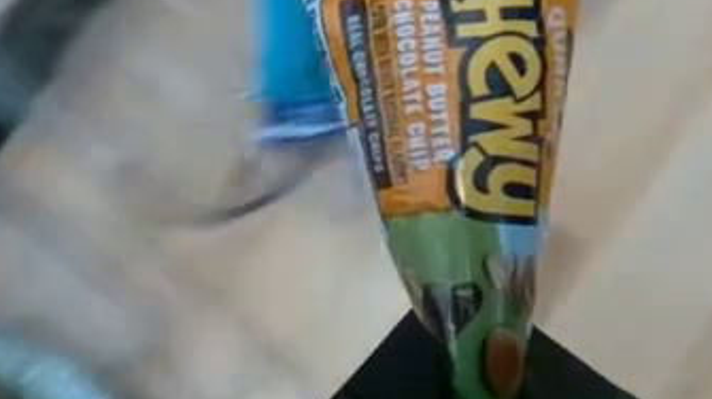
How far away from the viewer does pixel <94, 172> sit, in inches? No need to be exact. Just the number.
12
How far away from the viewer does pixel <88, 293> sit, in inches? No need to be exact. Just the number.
11
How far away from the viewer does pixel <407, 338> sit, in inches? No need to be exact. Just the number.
4
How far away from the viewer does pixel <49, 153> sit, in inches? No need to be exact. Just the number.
12
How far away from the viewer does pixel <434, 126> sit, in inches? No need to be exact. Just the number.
3
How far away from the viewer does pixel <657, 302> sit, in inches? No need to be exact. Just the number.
9
